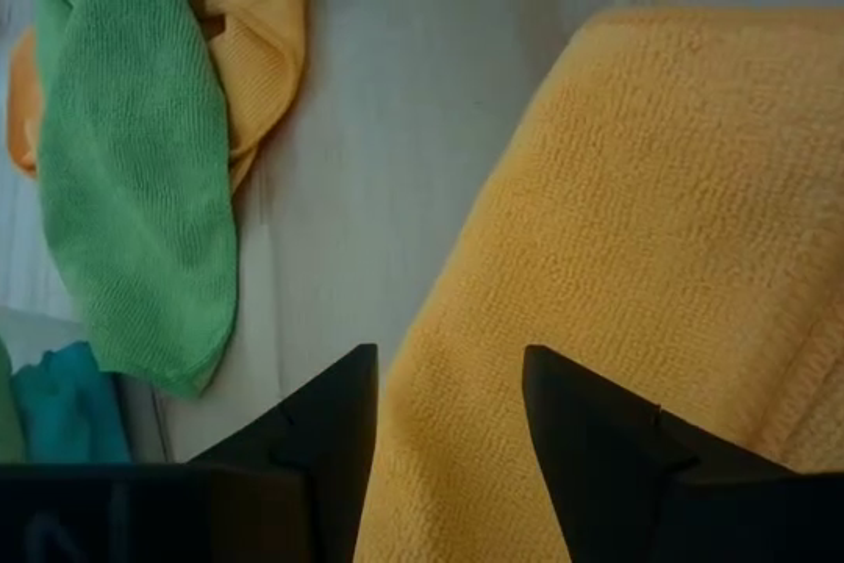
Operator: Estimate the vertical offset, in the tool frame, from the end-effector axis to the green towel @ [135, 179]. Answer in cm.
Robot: up 2.4
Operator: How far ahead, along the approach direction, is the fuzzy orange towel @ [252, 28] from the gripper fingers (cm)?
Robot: 15.6
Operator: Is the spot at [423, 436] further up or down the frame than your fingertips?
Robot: down
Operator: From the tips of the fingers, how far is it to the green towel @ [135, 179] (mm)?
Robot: 190
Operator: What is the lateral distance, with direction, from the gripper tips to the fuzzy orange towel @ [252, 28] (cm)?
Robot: left 8.4
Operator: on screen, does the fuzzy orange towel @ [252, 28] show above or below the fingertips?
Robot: above
